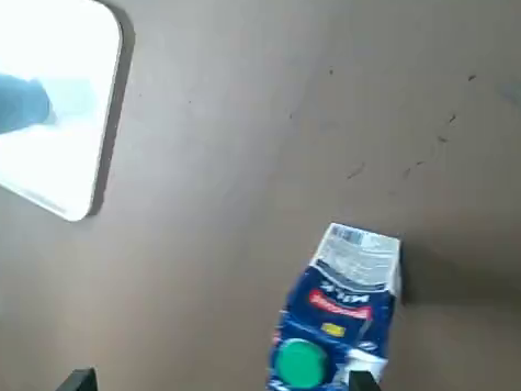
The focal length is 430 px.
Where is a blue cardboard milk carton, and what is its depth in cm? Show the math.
Position in the image: (331, 334)
Edge pixels: (289, 296), (386, 342)
Span in the image = sqrt((386 - 289)^2 + (342 - 296)^2) = 107 px
Actual span ≈ 7.1 cm
Depth = focal length * actual span / span in the image = 430 * 7.1 / 107 = 28.5 cm
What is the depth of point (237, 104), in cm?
44.7
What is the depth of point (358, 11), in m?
0.38
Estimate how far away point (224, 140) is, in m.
0.46
